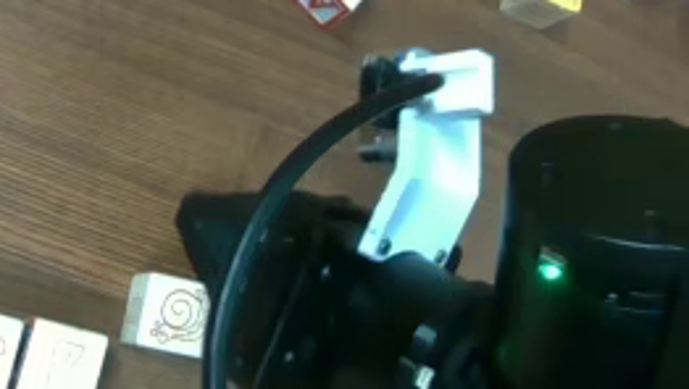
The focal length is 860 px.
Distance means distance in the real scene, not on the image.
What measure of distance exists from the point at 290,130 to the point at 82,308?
0.13 metres

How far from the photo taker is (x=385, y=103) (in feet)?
0.95

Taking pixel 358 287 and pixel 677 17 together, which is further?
pixel 677 17

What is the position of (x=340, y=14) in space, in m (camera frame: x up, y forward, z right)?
(0.088, 0.419, -0.003)

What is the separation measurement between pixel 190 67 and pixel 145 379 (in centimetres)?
14.5

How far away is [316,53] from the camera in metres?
0.43

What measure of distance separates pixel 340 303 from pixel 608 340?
0.336ft

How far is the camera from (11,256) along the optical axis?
0.34 m

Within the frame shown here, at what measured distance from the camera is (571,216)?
0.21 m

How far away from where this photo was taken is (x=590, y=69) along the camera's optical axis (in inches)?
20.55

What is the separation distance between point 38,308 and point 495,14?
29.7cm

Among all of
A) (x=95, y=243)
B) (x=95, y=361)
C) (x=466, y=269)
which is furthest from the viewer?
(x=466, y=269)

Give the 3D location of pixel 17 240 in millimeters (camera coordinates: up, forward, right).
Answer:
(-20, 345, -138)

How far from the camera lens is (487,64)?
1.005ft

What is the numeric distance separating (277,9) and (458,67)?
0.15m

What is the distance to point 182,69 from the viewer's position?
0.39 metres

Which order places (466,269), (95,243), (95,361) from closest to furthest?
(95,361), (95,243), (466,269)

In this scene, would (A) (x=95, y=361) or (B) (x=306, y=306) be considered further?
(A) (x=95, y=361)

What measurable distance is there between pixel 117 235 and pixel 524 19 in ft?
0.87

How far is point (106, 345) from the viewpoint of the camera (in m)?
0.33

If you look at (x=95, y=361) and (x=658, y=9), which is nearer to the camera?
(x=95, y=361)

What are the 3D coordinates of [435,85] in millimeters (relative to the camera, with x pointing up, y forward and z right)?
(37, 295, 29)

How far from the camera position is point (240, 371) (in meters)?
0.29
